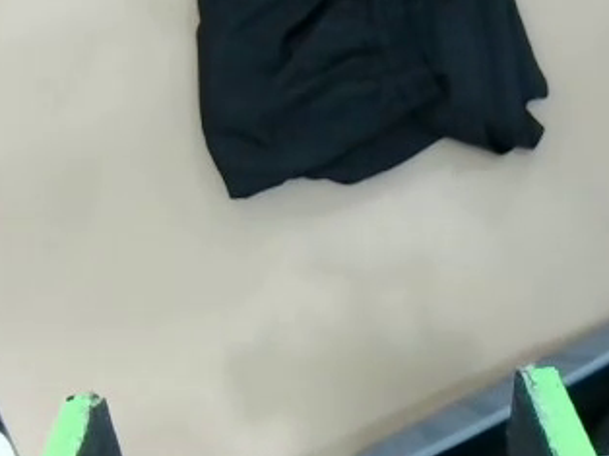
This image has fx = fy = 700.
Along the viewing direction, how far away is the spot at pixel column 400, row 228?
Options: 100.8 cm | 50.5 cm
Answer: 50.5 cm
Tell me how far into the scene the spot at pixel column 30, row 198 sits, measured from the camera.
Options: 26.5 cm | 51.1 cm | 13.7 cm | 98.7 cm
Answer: 51.1 cm
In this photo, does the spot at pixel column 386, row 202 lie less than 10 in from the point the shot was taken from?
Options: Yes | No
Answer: No
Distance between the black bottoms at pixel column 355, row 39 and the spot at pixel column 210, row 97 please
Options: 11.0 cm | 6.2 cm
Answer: 11.0 cm
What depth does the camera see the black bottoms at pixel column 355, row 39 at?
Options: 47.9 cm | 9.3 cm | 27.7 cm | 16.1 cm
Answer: 47.9 cm
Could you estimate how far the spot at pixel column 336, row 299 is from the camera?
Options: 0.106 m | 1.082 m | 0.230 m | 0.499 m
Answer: 0.499 m
